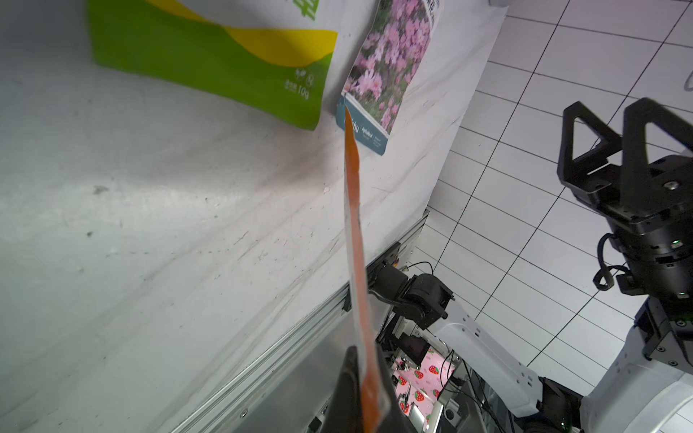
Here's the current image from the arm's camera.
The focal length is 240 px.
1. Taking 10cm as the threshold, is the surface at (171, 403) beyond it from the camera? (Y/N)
Y
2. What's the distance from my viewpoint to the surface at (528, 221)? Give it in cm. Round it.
59cm
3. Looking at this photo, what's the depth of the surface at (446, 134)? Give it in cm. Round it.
55cm
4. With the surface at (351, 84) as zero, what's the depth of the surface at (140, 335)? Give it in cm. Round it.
-4cm
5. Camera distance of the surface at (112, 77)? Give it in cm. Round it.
9cm
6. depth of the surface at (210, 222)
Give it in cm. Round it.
15cm
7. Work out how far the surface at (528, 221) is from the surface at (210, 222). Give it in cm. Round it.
68cm
